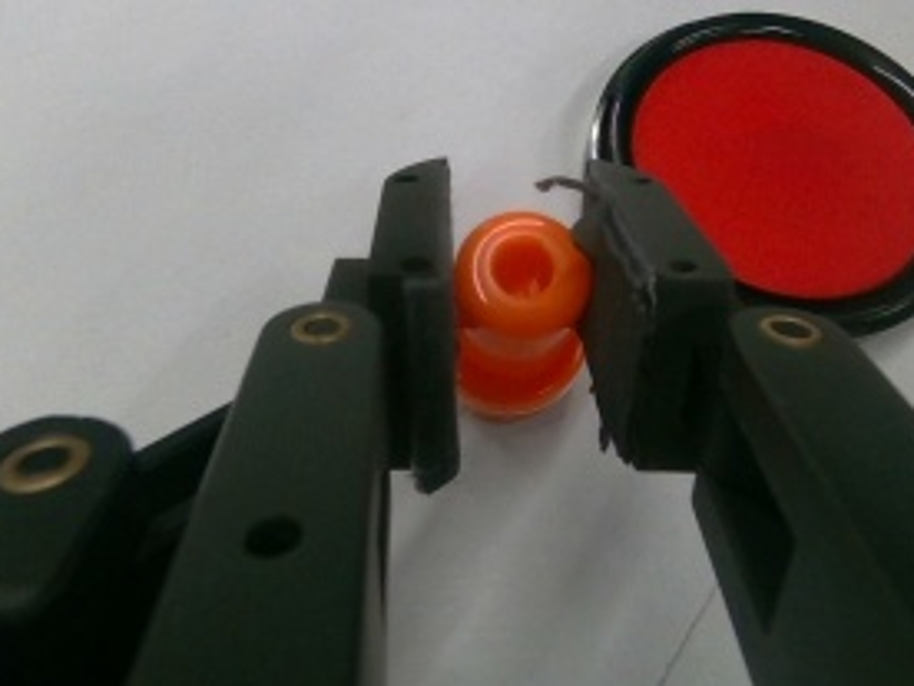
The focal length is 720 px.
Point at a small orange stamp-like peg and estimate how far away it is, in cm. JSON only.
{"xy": [521, 276], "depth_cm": 10.6}
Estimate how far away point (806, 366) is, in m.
0.071
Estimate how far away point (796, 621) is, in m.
0.061
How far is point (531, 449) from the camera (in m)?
0.118
